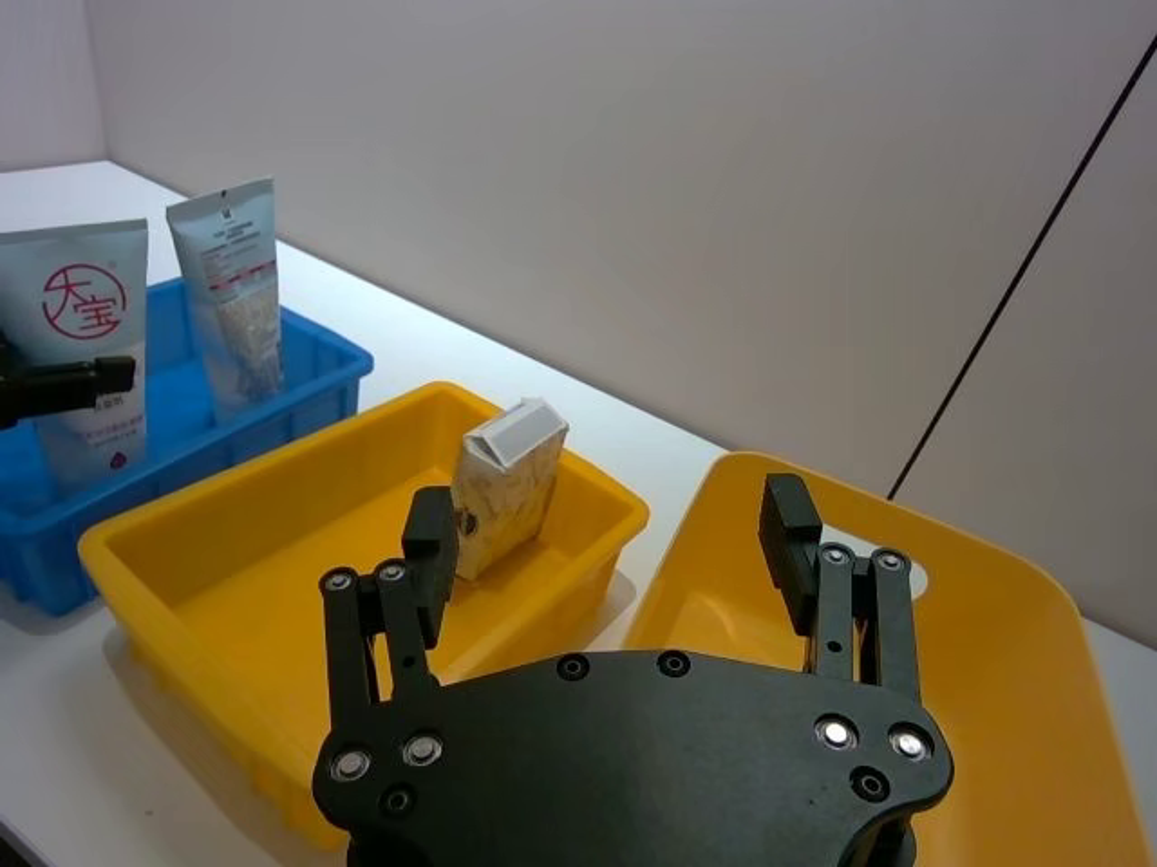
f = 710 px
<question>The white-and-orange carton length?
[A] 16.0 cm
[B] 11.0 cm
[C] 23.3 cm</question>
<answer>B</answer>
